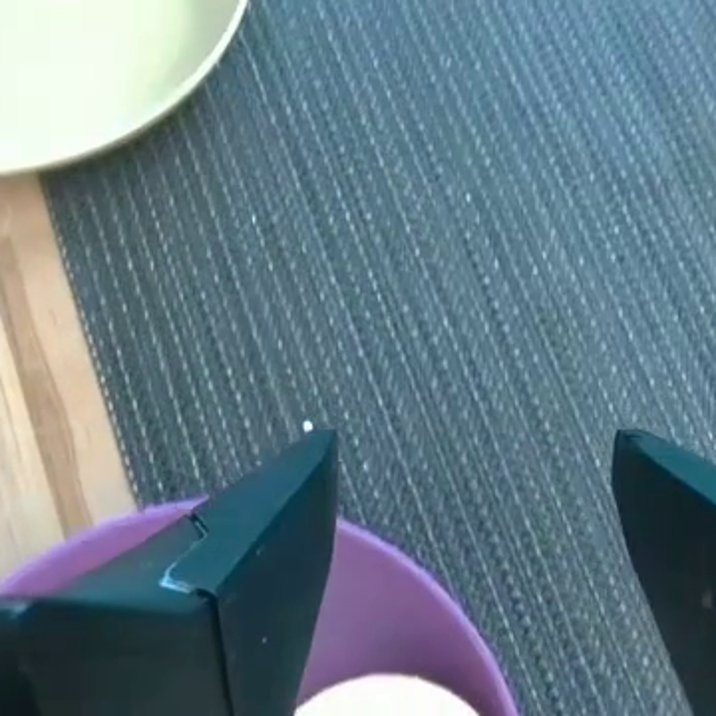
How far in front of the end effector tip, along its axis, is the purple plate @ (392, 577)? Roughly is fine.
roughly 8 cm
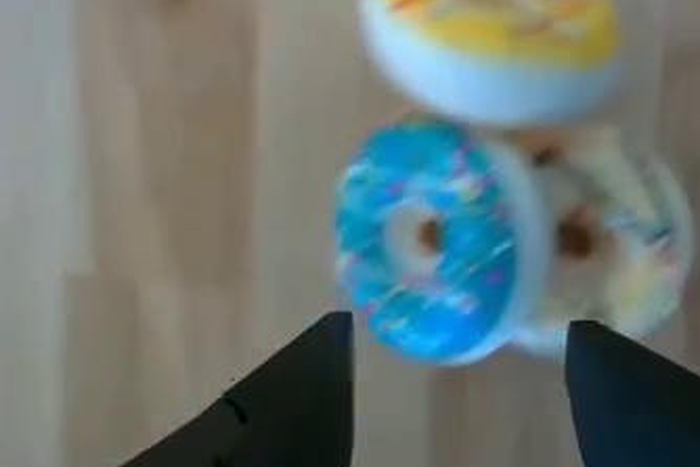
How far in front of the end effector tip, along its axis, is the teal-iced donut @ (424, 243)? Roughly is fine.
roughly 3 cm
